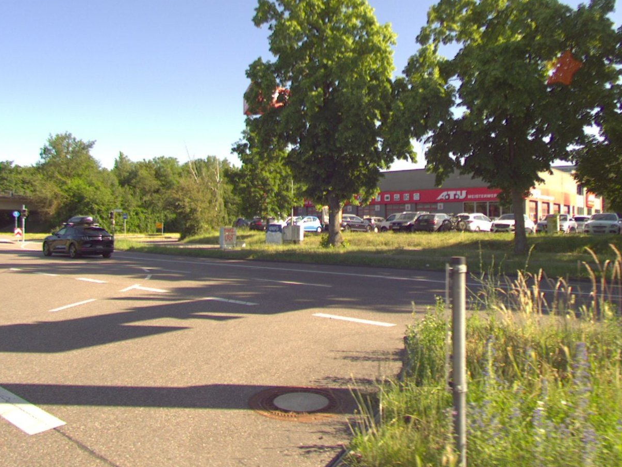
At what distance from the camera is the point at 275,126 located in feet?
103

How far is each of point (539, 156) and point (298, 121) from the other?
11.5 meters

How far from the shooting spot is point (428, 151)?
24320mm

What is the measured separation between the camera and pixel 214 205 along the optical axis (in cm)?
5985

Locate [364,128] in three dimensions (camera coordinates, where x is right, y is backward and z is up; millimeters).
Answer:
(2535, -24320, 4851)

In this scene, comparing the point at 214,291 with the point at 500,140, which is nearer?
the point at 214,291

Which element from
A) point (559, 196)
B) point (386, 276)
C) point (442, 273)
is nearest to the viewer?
point (386, 276)

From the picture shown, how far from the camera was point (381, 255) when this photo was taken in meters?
25.5

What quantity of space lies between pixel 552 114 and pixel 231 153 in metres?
27.1

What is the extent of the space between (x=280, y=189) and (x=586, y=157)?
21.9m

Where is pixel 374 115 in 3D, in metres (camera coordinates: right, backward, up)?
(3.14, -25.15, 5.63)

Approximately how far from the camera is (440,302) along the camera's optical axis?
10.6 metres

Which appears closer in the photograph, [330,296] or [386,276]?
[330,296]

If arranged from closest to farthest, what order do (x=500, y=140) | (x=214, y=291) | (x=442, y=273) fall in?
(x=214, y=291), (x=442, y=273), (x=500, y=140)

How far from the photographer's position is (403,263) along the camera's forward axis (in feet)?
68.3

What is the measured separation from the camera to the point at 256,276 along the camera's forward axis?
1668cm

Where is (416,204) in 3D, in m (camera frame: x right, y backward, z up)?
(12.93, -62.74, 3.47)

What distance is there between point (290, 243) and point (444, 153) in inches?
573

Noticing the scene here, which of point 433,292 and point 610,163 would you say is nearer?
point 433,292

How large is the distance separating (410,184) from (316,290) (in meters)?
52.8

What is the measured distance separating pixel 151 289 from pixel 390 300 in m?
5.65

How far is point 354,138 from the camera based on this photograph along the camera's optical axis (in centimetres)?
2365

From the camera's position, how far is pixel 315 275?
17.5m
